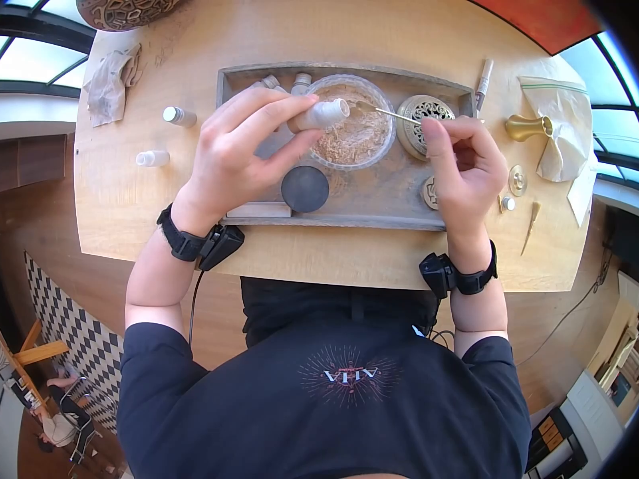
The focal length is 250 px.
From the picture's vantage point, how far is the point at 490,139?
149 millimetres

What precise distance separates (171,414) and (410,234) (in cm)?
34.3

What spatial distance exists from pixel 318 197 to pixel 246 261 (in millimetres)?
143

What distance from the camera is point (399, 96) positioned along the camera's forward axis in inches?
10.11

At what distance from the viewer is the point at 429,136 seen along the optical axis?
0.17 meters

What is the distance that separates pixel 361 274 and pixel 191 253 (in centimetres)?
21.6

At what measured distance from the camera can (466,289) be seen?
0.26 meters

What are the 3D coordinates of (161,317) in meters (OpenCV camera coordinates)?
(-0.211, 0.105, 0.270)

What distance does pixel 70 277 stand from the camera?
1111 millimetres

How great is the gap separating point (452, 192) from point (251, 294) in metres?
0.42

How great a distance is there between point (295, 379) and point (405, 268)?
204 millimetres

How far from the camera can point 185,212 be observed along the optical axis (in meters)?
0.21

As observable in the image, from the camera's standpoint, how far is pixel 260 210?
26.8 centimetres

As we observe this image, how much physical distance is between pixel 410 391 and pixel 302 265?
0.688 feet

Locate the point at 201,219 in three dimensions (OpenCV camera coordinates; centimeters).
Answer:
(-11.4, -2.1, 21.9)

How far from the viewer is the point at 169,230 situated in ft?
0.74

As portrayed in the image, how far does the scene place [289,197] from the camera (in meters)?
0.25

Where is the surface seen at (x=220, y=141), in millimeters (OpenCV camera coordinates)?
(-70, -72, 158)
